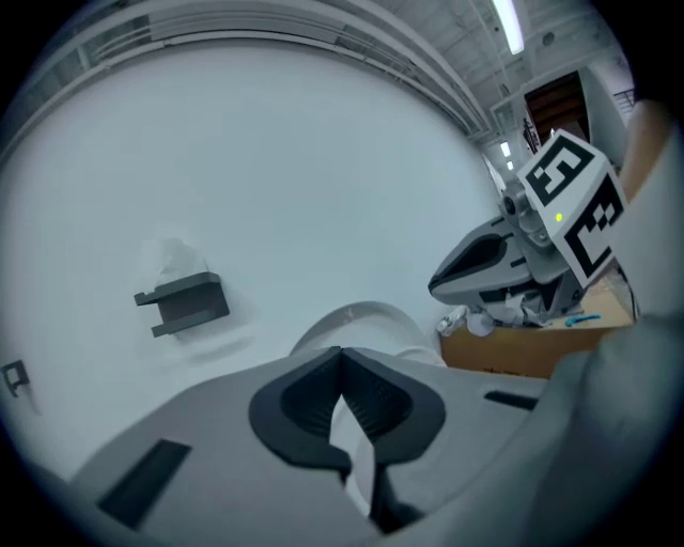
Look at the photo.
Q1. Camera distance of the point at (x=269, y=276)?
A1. 0.390 m

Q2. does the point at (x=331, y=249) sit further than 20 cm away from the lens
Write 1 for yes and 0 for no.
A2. 1

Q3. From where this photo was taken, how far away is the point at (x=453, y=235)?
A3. 0.849 m

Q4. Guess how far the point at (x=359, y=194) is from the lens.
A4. 0.552 m

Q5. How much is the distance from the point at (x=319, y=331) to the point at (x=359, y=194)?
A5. 0.495 m

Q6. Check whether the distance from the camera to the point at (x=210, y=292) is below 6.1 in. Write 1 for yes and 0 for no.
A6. 0

